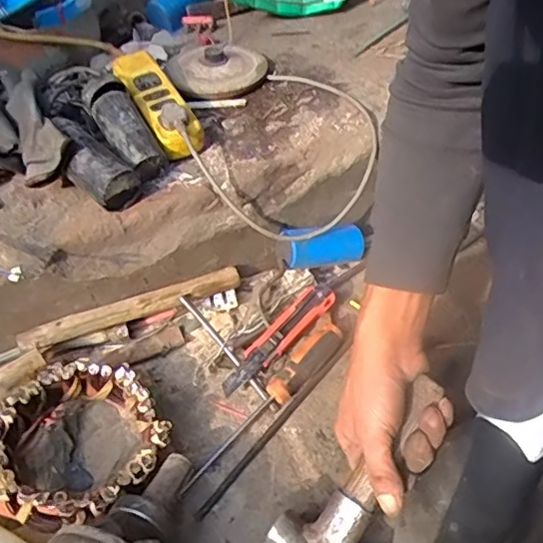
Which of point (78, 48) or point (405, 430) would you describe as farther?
point (78, 48)

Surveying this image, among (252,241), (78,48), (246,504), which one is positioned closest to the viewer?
(246,504)

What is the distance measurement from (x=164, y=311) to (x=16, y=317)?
169mm

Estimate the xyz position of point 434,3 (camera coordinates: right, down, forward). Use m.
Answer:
(0.107, -0.175, 0.364)

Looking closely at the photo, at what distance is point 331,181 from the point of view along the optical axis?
694 millimetres

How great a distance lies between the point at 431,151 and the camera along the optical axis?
42.6cm

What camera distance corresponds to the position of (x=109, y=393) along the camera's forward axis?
599 millimetres

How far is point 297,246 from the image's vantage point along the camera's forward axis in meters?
0.68

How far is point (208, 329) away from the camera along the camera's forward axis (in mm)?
662

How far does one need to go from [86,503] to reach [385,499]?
0.846 ft

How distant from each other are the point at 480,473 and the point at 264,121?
1.567 feet

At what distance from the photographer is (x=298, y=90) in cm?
76.5

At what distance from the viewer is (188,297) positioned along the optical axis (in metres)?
0.68

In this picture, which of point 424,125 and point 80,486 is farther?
point 80,486

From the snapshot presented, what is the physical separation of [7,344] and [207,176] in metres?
0.31

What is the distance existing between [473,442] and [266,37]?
2.218ft

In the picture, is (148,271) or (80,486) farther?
(148,271)

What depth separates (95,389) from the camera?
0.60m

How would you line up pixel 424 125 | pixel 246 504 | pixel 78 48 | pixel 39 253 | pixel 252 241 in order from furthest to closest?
1. pixel 78 48
2. pixel 252 241
3. pixel 39 253
4. pixel 246 504
5. pixel 424 125

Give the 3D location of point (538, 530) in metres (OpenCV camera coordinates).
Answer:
(0.235, 0.228, 0.491)

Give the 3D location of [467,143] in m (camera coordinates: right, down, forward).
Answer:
(0.151, -0.099, 0.429)

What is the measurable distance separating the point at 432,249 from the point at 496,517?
0.23 metres

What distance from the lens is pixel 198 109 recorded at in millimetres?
748
